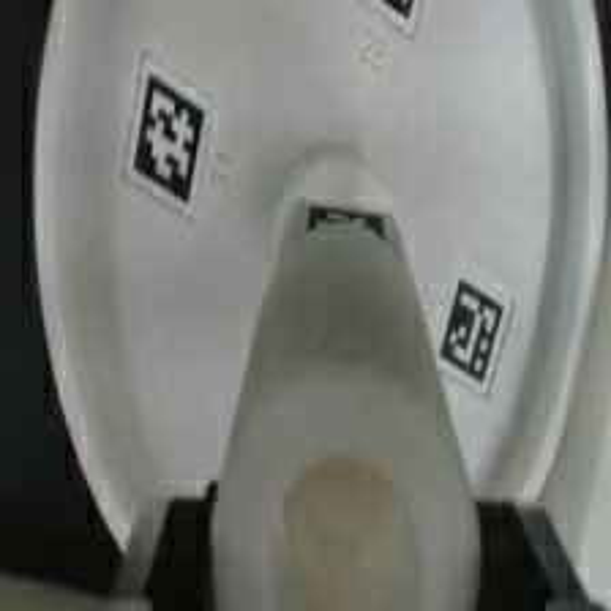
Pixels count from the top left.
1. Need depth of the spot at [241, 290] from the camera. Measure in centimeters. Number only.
16.5
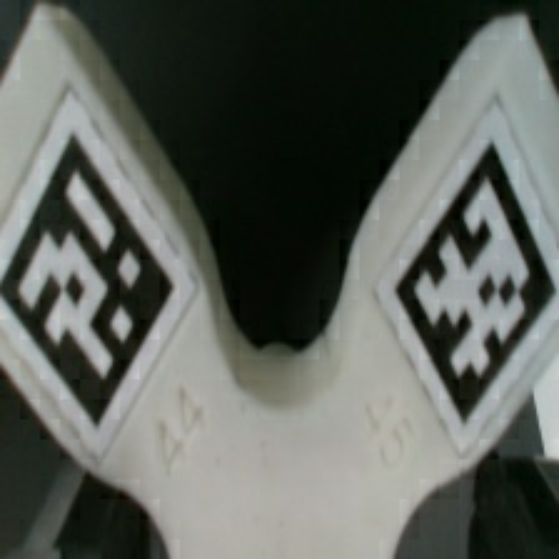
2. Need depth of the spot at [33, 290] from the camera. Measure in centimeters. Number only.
6.3
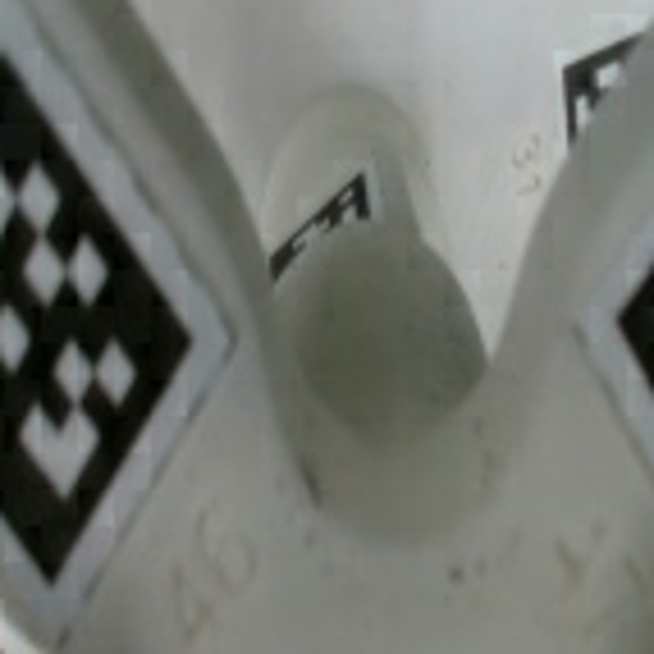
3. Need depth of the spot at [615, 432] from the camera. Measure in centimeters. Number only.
6.3
